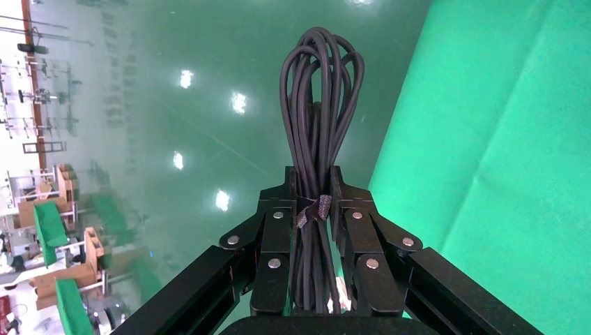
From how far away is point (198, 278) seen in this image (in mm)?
90

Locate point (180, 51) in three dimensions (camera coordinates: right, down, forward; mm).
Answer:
(-270, -279, 708)

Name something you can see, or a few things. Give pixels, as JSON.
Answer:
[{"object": "coiled black data cable", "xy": [316, 139]}]

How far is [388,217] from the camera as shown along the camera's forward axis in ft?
1.36

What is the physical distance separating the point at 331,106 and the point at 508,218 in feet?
0.92

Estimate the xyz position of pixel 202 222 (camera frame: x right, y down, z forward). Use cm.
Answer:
(-23.8, 13.2, 77.2)

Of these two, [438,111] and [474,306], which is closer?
[474,306]

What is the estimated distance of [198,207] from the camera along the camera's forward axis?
77.1 centimetres

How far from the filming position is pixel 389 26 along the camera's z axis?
1.213 feet

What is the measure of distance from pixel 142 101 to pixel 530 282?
0.97 metres

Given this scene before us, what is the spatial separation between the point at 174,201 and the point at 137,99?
34.4cm

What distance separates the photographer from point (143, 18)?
2.671ft

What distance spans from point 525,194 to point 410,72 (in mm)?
180

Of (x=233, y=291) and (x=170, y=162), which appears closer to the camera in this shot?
(x=233, y=291)

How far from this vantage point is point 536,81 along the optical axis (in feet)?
0.94

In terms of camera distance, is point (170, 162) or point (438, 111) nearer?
point (438, 111)

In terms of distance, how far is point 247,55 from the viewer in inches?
21.75

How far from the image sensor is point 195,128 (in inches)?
28.31
